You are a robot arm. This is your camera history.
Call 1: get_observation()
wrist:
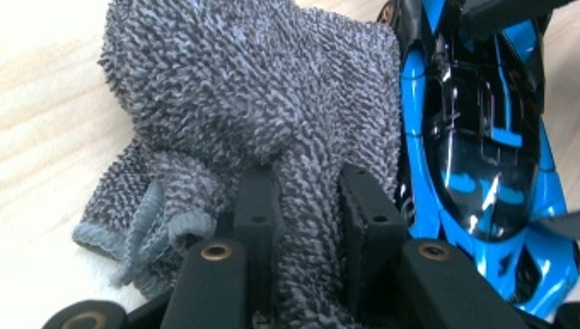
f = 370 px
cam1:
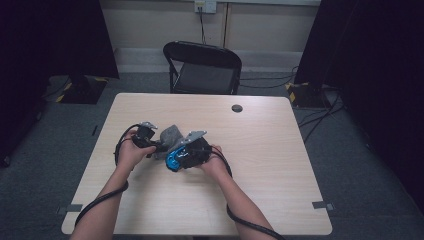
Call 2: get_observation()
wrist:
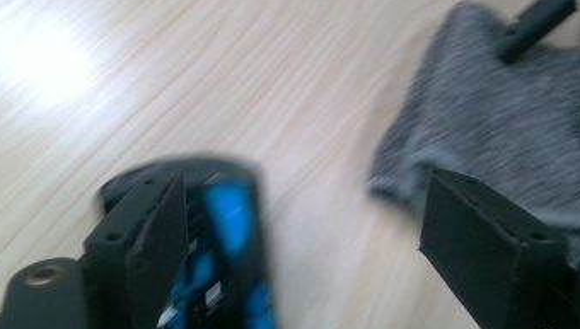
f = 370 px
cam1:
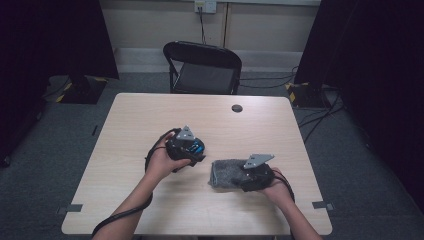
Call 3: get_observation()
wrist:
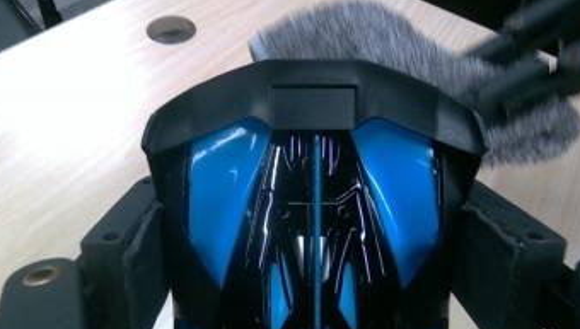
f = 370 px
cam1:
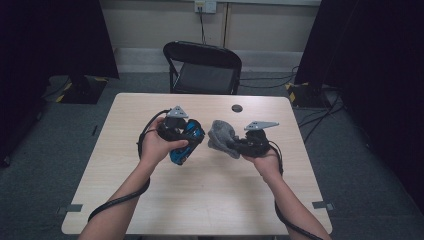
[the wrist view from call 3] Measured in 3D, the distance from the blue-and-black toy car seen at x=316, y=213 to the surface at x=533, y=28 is 0.162m.
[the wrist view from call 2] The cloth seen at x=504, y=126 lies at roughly 0.175m from the camera.
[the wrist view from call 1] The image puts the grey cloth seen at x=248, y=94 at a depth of 0.080m.
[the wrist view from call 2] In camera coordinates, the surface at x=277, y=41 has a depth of 0.244m.
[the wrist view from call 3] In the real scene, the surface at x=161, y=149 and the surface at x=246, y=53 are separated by 0.311m, point to point.
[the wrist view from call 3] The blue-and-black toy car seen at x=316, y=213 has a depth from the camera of 0.074m.
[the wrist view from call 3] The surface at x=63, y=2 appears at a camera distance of 1.492m.
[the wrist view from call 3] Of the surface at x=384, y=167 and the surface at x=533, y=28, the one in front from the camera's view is the surface at x=384, y=167.
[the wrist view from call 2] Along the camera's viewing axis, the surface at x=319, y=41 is 0.244m out.
